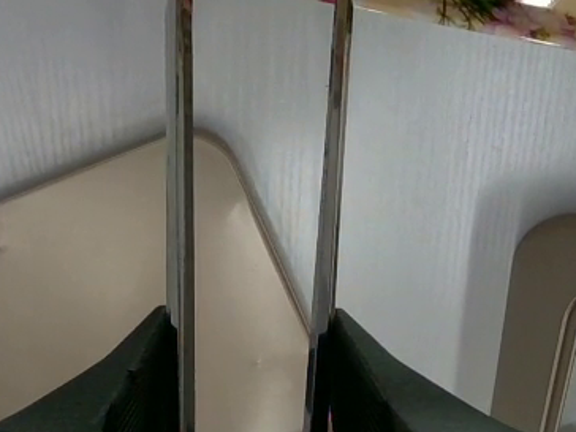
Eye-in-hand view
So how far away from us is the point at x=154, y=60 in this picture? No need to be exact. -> 25 centimeters.
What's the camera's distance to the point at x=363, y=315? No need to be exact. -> 29 centimeters.
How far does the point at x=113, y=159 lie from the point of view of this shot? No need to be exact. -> 26 centimeters.
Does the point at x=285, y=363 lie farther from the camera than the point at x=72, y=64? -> Yes.
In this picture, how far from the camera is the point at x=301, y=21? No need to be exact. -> 24 centimeters.
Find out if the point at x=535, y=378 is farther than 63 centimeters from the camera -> No.
